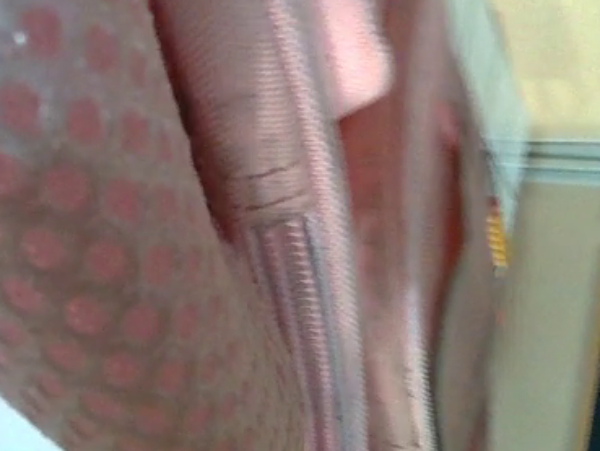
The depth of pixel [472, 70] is 576 mm.
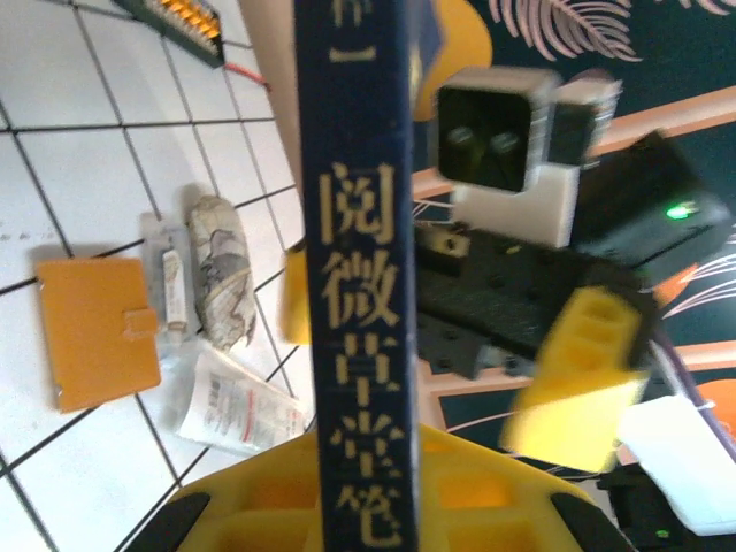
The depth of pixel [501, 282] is 194 mm.
